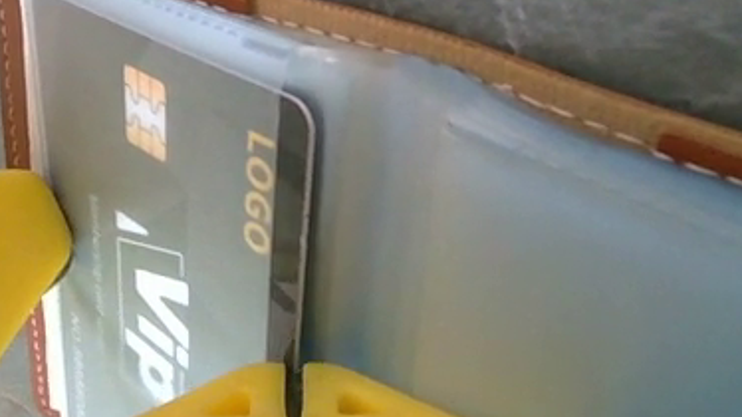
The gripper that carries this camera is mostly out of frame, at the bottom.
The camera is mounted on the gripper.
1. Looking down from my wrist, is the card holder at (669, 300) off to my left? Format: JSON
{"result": false}
